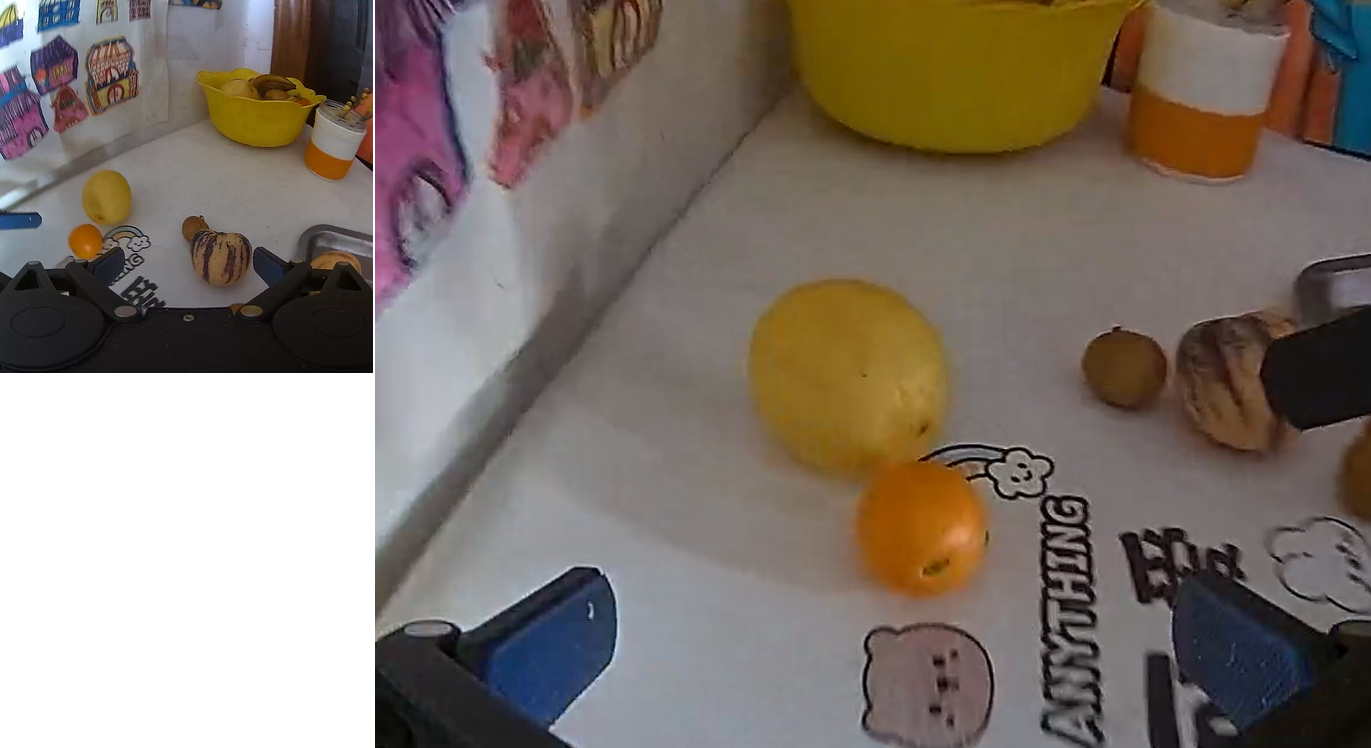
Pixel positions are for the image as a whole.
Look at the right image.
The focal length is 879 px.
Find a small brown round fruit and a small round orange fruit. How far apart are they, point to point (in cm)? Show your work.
Small brown round fruit: pixel (1125, 368), depth ~ 28.2 cm
Small round orange fruit: pixel (924, 530), depth ~ 20.7 cm
Offset in the image plane ~ 7.9 cm
Depth offset = 28.2 - 20.7 = 7.5 cm
Distance = sqrt(offset in the image plane**2 + depth offset**2) = sqrt(7.9**2 + 7.5**2) = 10.9 cm
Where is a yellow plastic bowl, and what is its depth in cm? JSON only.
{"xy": [948, 66], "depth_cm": 39.1}
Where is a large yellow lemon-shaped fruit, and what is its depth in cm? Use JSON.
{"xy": [847, 376], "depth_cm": 22.6}
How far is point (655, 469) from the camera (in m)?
0.244
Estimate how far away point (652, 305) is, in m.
0.315
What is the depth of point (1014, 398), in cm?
29.1
